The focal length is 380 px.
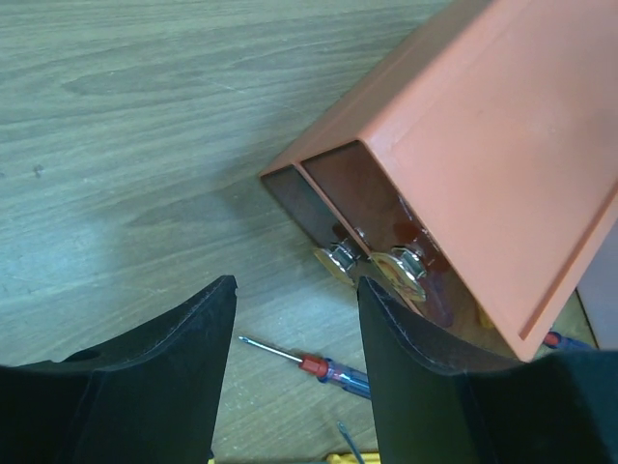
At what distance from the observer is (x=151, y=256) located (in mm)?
261

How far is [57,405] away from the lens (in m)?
0.05

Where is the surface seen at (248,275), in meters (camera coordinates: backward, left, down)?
(-0.292, 0.048, 0.030)

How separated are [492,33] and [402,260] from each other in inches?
4.95

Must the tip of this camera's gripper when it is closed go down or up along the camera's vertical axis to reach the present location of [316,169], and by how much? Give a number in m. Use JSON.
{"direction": "up", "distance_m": 0.056}

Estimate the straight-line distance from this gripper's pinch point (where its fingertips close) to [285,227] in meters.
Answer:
0.16

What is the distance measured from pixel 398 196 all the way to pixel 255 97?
6.62 inches

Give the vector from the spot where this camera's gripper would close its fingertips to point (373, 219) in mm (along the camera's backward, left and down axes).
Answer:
(-64, -41, -28)

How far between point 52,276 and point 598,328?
584 mm

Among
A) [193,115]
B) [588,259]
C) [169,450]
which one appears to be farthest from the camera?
[193,115]

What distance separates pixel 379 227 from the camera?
21.6 cm

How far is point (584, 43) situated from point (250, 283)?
10.69 inches

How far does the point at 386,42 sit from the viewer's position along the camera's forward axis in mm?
341

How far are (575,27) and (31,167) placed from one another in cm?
34.2

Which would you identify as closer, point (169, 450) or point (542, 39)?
point (169, 450)

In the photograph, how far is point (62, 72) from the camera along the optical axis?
0.24 m

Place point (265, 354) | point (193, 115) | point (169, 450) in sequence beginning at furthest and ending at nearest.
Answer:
point (265, 354) > point (193, 115) > point (169, 450)

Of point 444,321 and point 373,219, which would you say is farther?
point 444,321

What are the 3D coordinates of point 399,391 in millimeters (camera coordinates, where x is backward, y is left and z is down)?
(-81, -19, 34)

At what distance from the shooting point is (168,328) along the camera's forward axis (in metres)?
0.09

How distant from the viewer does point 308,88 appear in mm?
309

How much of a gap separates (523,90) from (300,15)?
0.19 meters

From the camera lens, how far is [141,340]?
0.272ft

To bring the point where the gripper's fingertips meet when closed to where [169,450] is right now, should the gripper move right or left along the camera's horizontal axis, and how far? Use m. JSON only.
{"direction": "left", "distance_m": 0.024}

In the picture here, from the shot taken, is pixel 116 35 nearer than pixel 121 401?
No

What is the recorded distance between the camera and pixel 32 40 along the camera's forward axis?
22.9 centimetres

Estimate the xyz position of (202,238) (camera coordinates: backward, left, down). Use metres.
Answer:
(-0.276, 0.080, 0.001)
